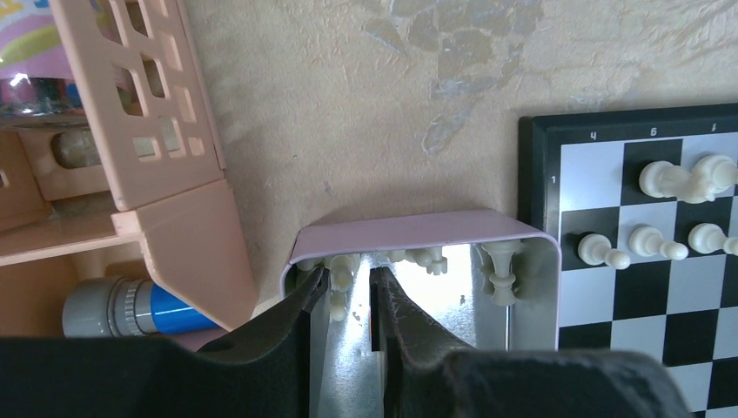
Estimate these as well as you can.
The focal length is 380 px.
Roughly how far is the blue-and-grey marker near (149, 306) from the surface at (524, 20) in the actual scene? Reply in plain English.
Straight-line distance, the blue-and-grey marker near (149, 306) to the surface at (524, 20): 0.218 m.

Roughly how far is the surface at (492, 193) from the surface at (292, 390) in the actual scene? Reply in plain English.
Straight-line distance, the surface at (492, 193) to the surface at (292, 390): 0.152 m.

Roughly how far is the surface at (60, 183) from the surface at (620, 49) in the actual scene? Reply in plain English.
Straight-line distance, the surface at (60, 183) to the surface at (620, 49): 0.279 m.

